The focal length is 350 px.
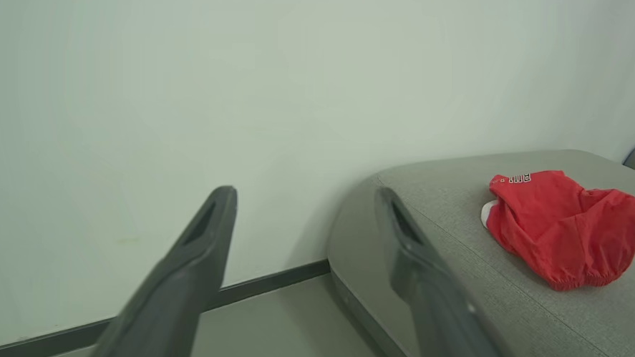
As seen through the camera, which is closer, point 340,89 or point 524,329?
point 524,329

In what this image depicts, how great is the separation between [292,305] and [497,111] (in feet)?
2.310

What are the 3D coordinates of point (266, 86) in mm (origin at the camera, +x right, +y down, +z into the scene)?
(-74, -137, 514)

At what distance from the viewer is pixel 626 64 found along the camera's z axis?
121.3cm

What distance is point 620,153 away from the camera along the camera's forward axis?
1.474 meters

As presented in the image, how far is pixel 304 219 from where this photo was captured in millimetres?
715

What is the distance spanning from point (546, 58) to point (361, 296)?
2.551 ft

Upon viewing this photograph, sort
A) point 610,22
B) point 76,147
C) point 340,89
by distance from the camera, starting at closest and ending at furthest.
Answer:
point 76,147
point 340,89
point 610,22

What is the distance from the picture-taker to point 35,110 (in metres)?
0.363

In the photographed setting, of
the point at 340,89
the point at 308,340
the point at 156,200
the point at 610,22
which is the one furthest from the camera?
the point at 610,22

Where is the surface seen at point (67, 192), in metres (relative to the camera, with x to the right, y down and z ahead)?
(-0.321, 0.018, 0.424)

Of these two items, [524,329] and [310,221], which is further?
[310,221]

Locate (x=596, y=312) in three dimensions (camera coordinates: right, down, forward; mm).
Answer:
(355, 170, 433)

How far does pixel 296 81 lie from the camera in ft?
1.767

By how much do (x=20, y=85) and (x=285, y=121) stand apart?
0.344 m

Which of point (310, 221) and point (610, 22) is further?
point (610, 22)

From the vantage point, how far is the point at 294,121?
575mm

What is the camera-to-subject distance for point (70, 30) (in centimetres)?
34.8

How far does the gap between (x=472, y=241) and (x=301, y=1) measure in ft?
1.401

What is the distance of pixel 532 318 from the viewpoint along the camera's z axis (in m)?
0.442

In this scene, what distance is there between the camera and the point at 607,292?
18.02 inches

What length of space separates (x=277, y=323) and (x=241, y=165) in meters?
0.343

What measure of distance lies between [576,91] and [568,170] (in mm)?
414
